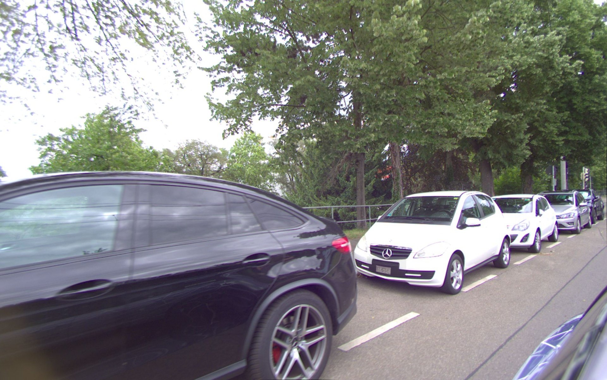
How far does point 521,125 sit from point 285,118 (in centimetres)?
1450

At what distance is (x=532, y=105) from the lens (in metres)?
15.6

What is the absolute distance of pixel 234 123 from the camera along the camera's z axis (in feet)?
34.9

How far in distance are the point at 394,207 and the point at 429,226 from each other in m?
1.31

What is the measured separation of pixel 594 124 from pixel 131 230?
2832 centimetres

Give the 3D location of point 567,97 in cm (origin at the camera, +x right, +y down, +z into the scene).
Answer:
(1689, -540, 1976)

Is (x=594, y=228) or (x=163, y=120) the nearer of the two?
(x=163, y=120)

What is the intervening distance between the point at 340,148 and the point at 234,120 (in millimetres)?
4461

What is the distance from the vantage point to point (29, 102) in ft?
29.7

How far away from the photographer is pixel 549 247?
27.9 feet

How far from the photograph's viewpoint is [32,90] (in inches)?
341

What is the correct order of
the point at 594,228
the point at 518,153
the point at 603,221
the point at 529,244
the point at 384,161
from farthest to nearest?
1. the point at 384,161
2. the point at 518,153
3. the point at 603,221
4. the point at 594,228
5. the point at 529,244

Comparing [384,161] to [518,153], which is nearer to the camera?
[518,153]

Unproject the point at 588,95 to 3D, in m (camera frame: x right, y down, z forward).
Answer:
(17.48, -5.28, 19.00)

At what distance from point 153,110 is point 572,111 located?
24019 mm

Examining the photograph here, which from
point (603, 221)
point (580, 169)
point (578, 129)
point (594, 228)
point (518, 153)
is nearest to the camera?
point (594, 228)

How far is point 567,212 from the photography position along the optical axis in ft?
37.3

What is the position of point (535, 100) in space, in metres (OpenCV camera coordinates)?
(12.76, -4.44, 16.94)

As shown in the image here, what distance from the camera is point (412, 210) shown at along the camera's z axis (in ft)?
23.3

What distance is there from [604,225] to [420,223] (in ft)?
43.6

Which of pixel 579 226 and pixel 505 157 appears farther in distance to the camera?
pixel 505 157

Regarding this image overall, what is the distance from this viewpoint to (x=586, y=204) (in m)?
11.9

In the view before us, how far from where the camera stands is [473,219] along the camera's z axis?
5.31m
